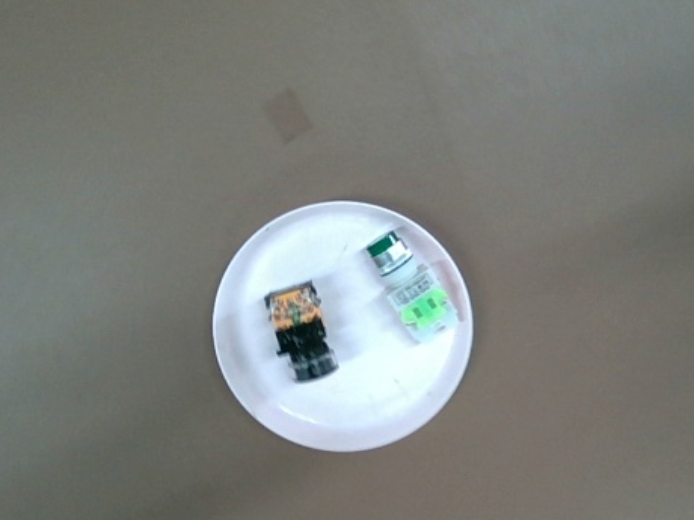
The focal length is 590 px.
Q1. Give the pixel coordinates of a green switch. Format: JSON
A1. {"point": [414, 293]}

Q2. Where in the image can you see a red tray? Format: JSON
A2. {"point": null}

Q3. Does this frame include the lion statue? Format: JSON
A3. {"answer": false}

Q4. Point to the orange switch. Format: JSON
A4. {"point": [300, 330]}

